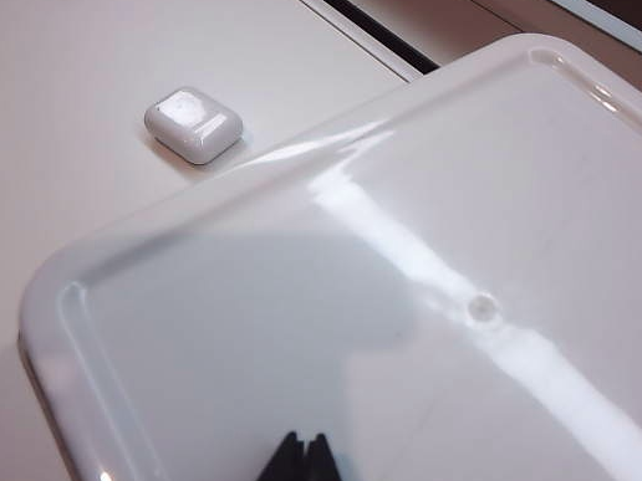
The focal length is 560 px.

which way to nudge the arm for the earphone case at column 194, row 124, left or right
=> Left
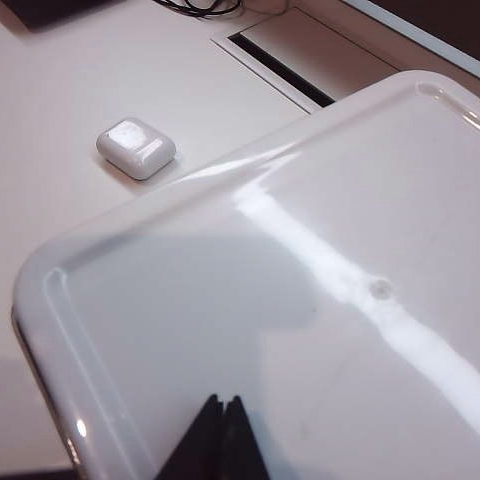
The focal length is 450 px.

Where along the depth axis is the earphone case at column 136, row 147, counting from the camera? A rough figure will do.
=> About 0.35 m
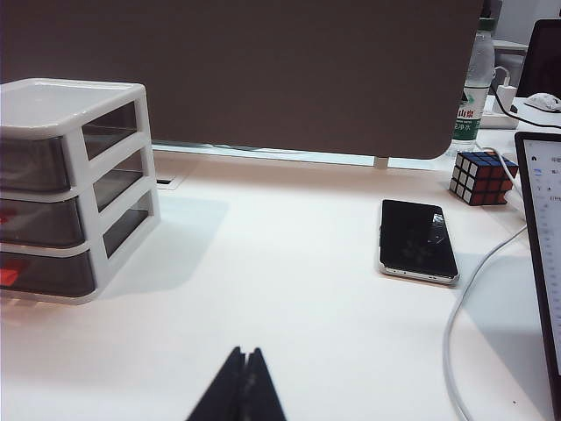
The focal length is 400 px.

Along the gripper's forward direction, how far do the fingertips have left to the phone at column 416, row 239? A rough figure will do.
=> About 0.31 m
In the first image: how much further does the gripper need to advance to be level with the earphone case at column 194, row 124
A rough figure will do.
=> About 0.27 m
